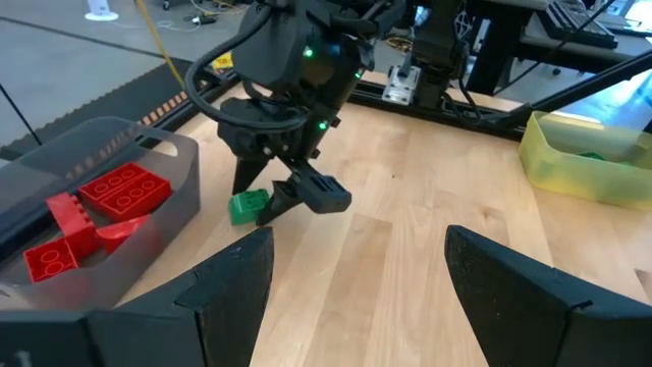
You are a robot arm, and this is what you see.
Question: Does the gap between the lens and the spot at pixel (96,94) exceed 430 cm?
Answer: No.

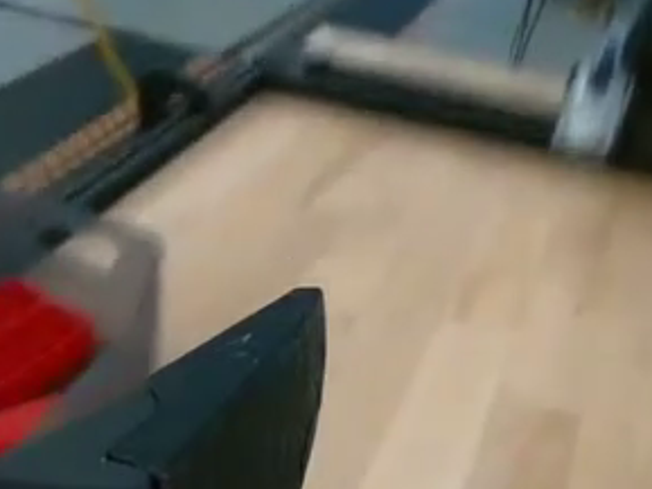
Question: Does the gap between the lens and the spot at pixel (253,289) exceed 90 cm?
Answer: No.

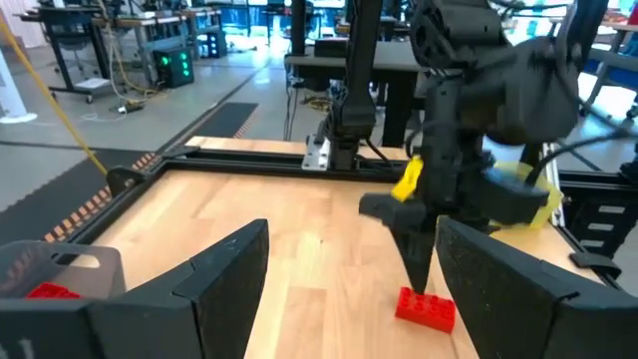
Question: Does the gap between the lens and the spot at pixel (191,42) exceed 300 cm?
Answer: Yes.

